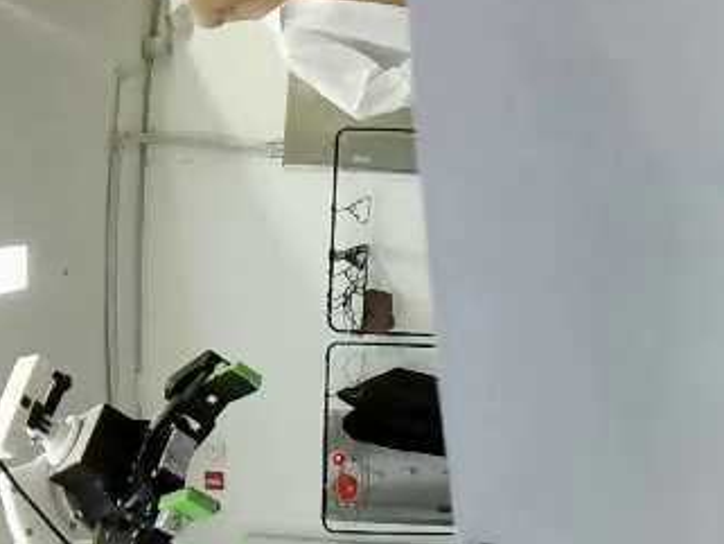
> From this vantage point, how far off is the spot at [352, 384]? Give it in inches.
around 178.6in
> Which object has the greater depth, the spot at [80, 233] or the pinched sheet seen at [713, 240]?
the spot at [80, 233]
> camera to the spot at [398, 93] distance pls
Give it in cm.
around 198.6cm
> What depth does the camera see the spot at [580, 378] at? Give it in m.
around 0.145m
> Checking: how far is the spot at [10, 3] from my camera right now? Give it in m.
around 2.874m
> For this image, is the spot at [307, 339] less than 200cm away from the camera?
no
